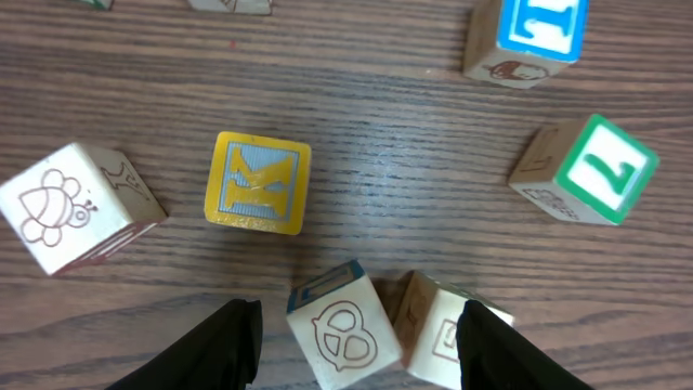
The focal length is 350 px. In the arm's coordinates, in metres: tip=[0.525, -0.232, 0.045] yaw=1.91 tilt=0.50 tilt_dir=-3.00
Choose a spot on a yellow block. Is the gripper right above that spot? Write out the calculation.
Yellow block: pixel (258, 183)
Spot straight below the gripper: (339, 302)
Offset right in the image ≈ -0.026 m
Offset up in the image ≈ 0.038 m
Image right, in the arm's axes = (cos(yaw), sin(yaw)) = (cos(1.91), sin(1.91)) = (-0.333, 0.943)
Image up, in the arm's axes = (-sin(yaw), cos(yaw)) = (-0.943, -0.333)
Move = offset right × image right + offset up × image up = -0.026 × (-0.333, 0.943) + 0.038 × (-0.943, -0.333) = (-0.027, -0.037) m
Target = tip + move = (0.525, -0.232) + (-0.027, -0.037) = (0.498, -0.269) m
Distance to move = √((-0.027)² + (-0.037)²) = 0.046 m
Lined up (within 0.02 m)? 0.046 ≥ 0.02, so no
